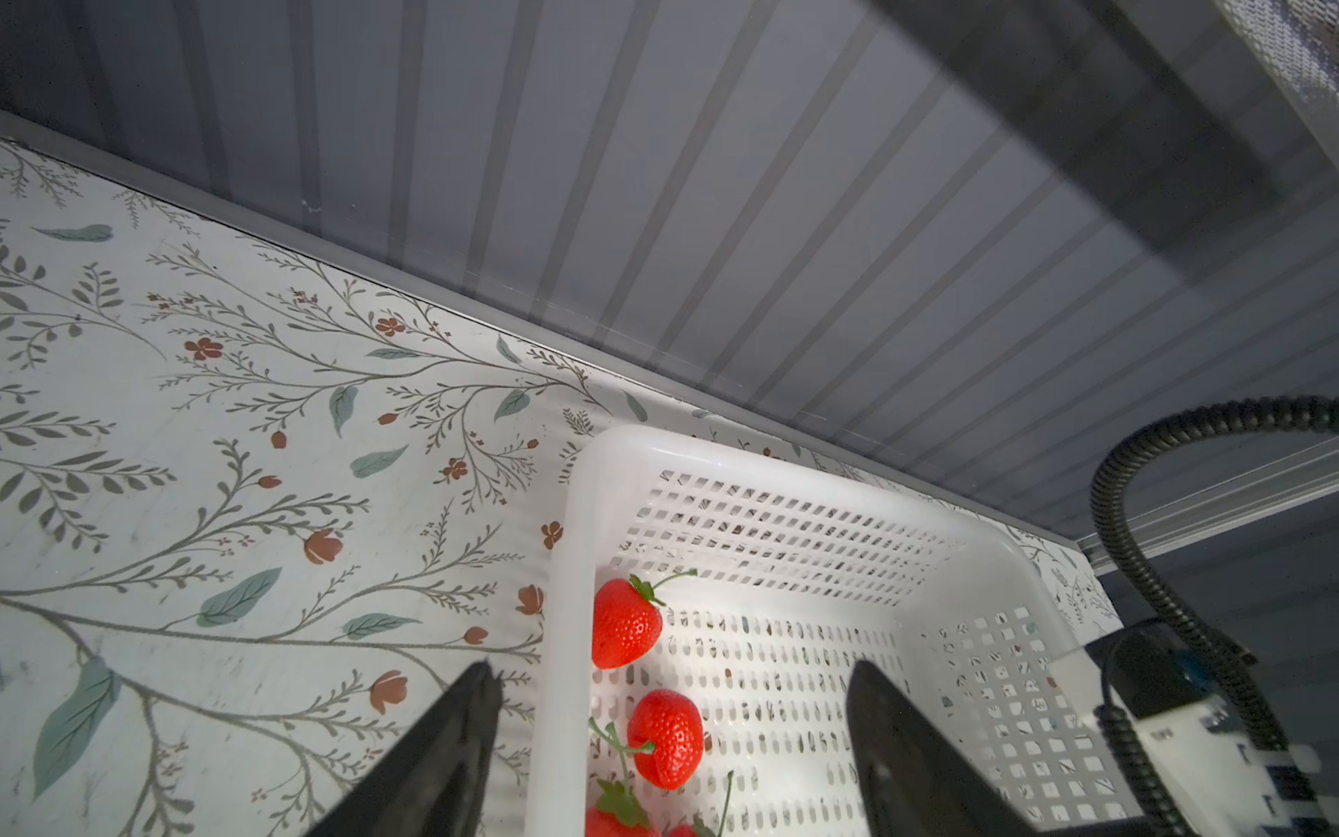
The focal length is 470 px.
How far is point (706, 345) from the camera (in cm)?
42.9
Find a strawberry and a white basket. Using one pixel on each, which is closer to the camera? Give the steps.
Strawberry: at (667, 719), depth ≈ 22.8 cm
White basket: at (844, 570), depth ≈ 32.6 cm
Comparison: 22.8 < 32.6
Answer: strawberry
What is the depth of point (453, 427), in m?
0.30
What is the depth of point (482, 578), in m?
0.26
